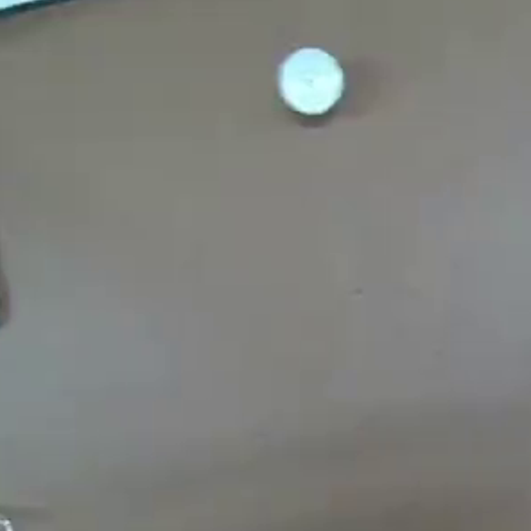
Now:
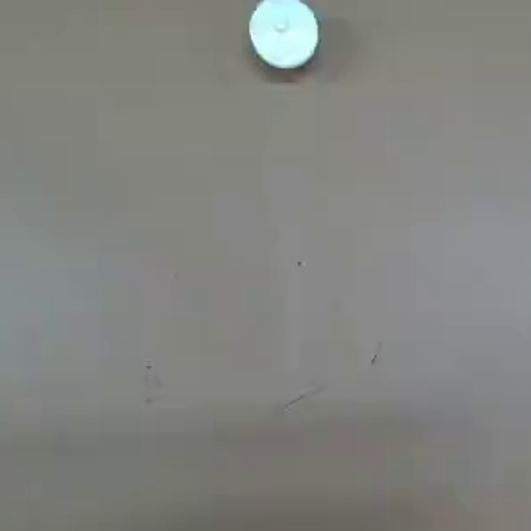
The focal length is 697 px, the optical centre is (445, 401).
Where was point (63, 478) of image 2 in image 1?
[178, 514]
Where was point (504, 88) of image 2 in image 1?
[523, 92]
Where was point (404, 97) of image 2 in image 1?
[429, 119]
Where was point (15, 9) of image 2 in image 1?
[81, 109]
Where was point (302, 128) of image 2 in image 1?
[340, 165]
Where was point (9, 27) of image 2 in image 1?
[79, 125]
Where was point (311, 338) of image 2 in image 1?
[377, 357]
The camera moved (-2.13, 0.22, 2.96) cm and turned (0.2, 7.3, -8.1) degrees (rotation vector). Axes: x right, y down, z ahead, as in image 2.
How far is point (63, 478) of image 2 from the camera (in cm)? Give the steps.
Same point in image 1: (178, 514)
Lens distortion: small
With the camera's turn undone = (178, 514) rotated by (-0.2, -7.3, 8.1) degrees = (56, 476)
Shift in x = 56 - 63 = -7 px, too small to triangulate
Estimated depth ~ 59.9 cm
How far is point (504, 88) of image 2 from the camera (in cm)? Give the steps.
Same point in image 1: (523, 92)
Lens distortion: small
With the camera's turn undone = (523, 92) rotated by (-0.2, -7.3, 8.1) degrees = (476, 106)
Shift in x = 476 - 504 = -28 px
Pixels from centre = 476 - 445 = 31 px
Depth = (focal length * move right - pixels from centre * move ahead) / shift = (697 * (-2.13) - 31 * 2.96) / (-28) = (-1484.61 - 91.76) / (-28) = -1576.37 / (-28) = 56.3 cm
